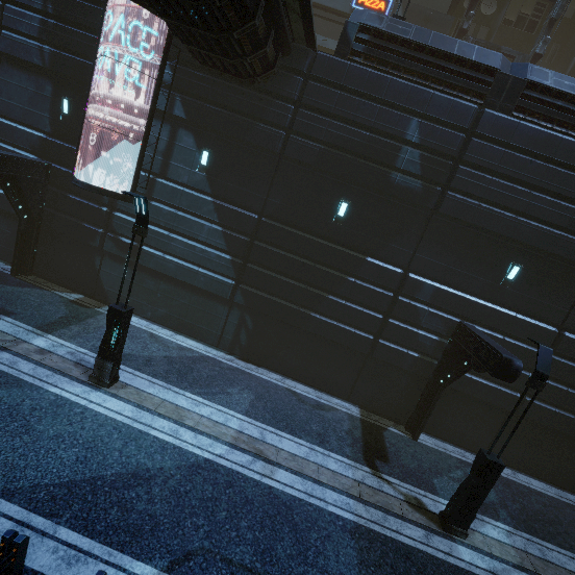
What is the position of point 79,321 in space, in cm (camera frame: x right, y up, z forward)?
(-786, -130, 1271)

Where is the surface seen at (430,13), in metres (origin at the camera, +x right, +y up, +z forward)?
(8.14, 15.54, 19.11)

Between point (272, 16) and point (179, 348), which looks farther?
point (179, 348)

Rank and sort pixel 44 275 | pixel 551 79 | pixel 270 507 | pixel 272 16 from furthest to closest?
pixel 44 275, pixel 551 79, pixel 272 16, pixel 270 507

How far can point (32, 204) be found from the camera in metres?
13.7

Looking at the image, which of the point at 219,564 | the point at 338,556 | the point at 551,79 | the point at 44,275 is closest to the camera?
the point at 219,564

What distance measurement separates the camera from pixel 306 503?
8.26 metres

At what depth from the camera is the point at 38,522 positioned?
5899 millimetres

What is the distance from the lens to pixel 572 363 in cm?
1224

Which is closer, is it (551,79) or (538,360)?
(538,360)

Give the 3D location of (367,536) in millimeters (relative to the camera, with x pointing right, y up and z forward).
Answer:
(1936, -6054, 7934)

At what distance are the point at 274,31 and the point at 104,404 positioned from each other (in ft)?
39.3

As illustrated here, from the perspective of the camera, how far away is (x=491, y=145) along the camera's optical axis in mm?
11375

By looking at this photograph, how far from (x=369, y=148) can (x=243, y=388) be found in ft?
32.1

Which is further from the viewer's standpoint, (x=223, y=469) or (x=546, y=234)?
(x=546, y=234)

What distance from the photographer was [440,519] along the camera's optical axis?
9.18 meters

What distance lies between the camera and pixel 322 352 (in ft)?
45.2

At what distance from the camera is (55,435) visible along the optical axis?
302 inches

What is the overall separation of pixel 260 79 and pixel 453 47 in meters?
6.79

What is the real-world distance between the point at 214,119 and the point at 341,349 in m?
10.2

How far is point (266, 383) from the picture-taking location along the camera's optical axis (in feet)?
42.9

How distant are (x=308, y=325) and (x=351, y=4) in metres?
19.1

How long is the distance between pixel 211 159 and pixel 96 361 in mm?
8303
